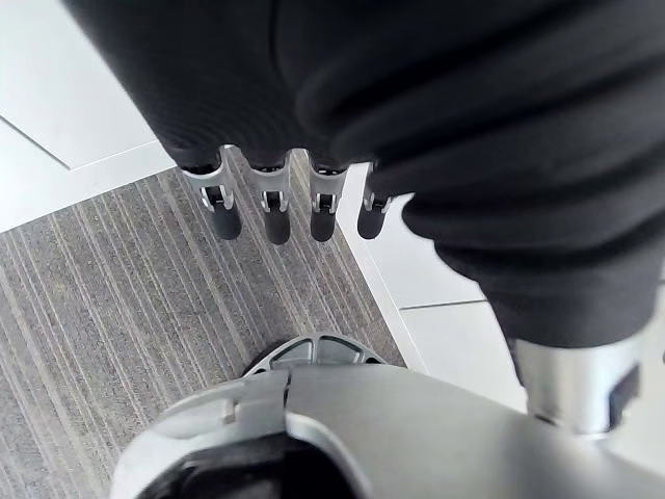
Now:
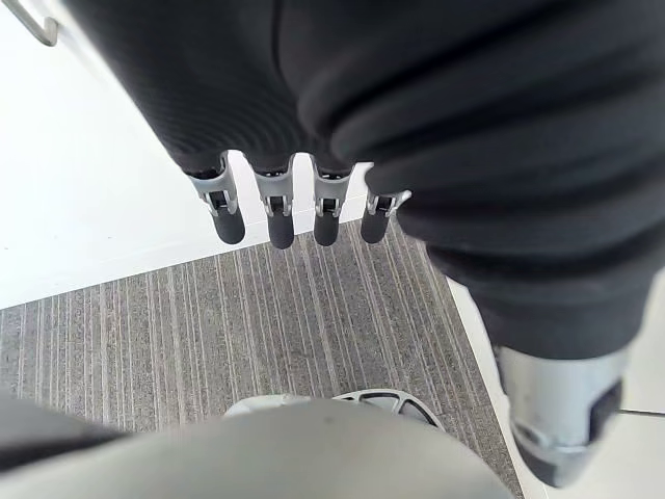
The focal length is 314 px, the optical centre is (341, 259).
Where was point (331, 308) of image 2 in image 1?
[215, 256]
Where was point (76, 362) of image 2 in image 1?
out of view
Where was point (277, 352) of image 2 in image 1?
[162, 317]
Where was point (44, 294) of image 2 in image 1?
out of view
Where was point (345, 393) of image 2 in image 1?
[247, 339]
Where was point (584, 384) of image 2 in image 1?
moved
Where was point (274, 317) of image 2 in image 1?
[149, 280]
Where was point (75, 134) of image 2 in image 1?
out of view
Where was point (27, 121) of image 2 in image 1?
out of view
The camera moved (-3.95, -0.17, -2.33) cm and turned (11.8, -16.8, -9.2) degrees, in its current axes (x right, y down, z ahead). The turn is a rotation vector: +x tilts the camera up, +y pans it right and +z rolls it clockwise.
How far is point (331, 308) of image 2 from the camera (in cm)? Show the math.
Match in image 1: (215, 256)
Lens distortion: small
Corrected for the turn = (215, 256) rotated by (-11.8, 16.8, 9.2) degrees = (309, 308)
Parallax in x = 309 - 331 = -22 px
Pixels from centre = 309 - 341 = -32 px
Depth = (focal length · move right - pixels from centre · move ahead) / parallax = (314 · (-3.95) - (-32) · (-2.33)) / (-22) = (-1240.3 - 74.56) / (-22) = -1314.86 / (-22) = 59.8 cm
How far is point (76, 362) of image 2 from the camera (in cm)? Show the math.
Match in image 1: out of view, so can't triangulate
Depth ≈ 60.7 cm
